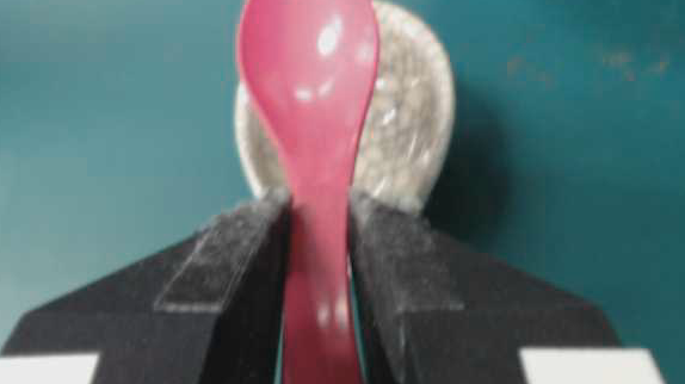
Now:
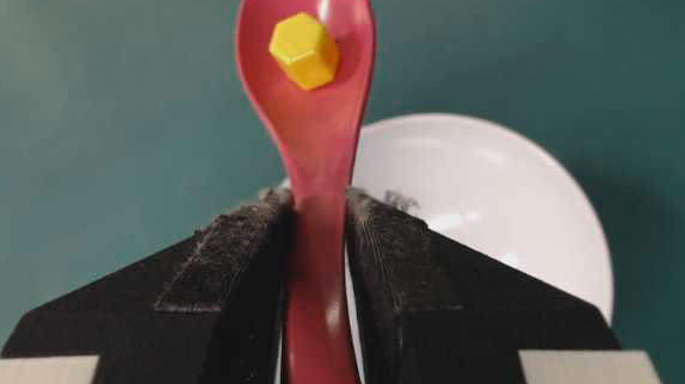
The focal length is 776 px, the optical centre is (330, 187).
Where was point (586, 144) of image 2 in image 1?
out of view
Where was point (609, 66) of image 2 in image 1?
out of view
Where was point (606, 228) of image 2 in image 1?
out of view
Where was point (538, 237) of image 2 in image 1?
out of view
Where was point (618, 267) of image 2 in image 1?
out of view
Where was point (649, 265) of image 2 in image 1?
out of view
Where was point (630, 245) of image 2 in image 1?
out of view
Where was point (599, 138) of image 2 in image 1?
out of view
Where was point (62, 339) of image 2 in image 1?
on the gripper
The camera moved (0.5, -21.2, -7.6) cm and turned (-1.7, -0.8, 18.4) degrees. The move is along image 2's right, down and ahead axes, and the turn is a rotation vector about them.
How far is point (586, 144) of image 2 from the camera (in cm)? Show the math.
In image 1: out of view, so can't triangulate
Depth ≈ 37.4 cm
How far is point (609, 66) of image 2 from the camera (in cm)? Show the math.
In image 1: out of view, so can't triangulate
Depth ≈ 39.1 cm
